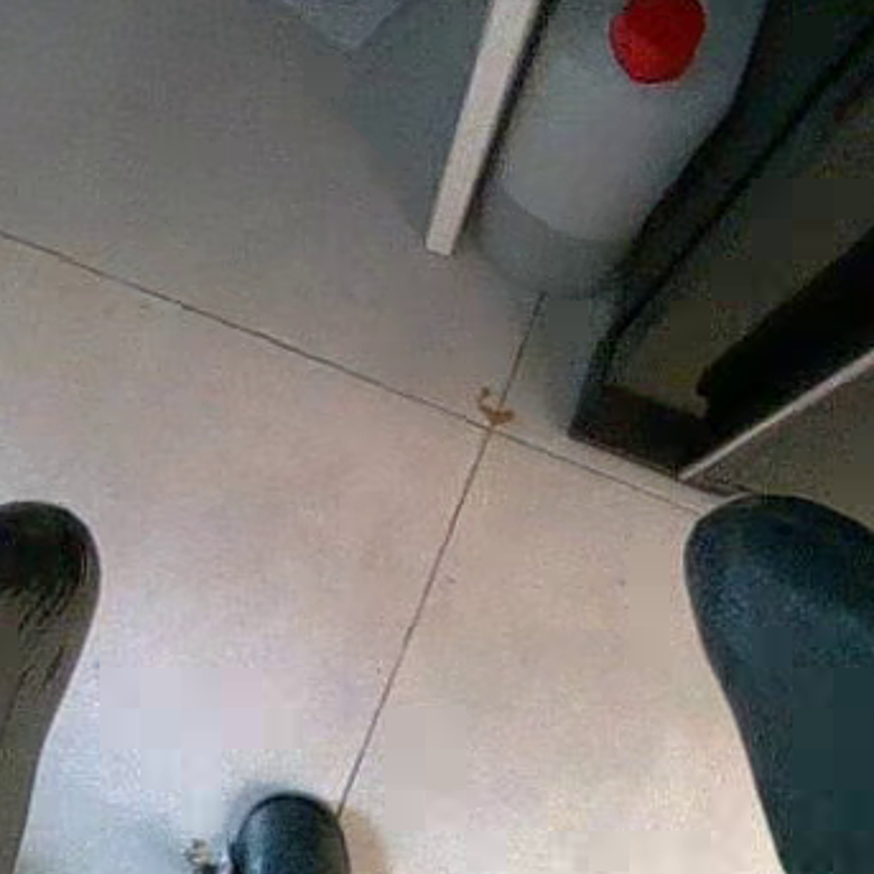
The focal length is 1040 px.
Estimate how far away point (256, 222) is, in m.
0.711
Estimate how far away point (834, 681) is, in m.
0.078
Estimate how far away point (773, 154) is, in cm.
44.5
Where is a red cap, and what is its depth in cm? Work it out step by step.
Location: (635, 67)
Edge pixels: (625, 1), (690, 66)
Span in pixels = √((690 − 625)² + (66 − 1)²) = 92 px
Real span ≈ 4.3 cm
Distance from the camera = focal length × real span ÷ span in pixels = 1040 × 4.3 ÷ 92 = 48.6 cm
